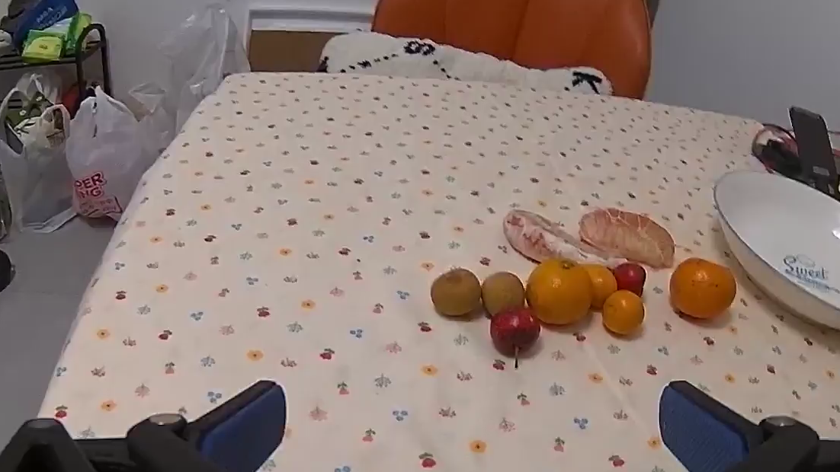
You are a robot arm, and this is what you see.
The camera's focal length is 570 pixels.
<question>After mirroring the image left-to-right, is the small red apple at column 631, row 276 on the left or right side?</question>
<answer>left</answer>
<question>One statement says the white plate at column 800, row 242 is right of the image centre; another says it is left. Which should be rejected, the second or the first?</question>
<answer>the second</answer>
